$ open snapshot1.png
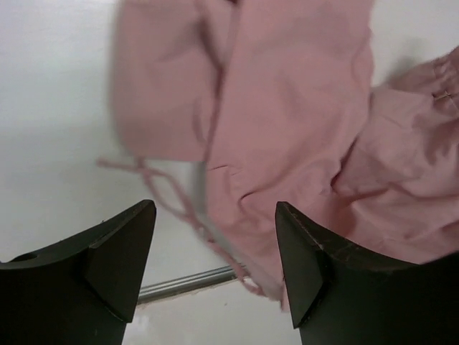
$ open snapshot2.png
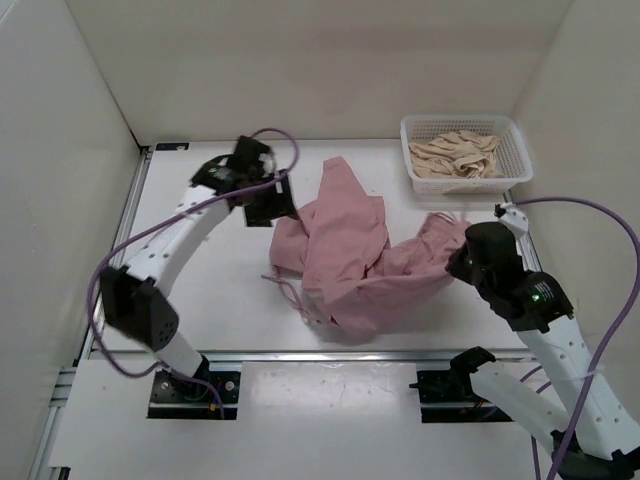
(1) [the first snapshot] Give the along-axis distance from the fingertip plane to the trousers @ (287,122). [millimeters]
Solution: 177 millimeters ahead.
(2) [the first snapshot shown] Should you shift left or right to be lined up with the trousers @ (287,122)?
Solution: Right, as far as I can tell.
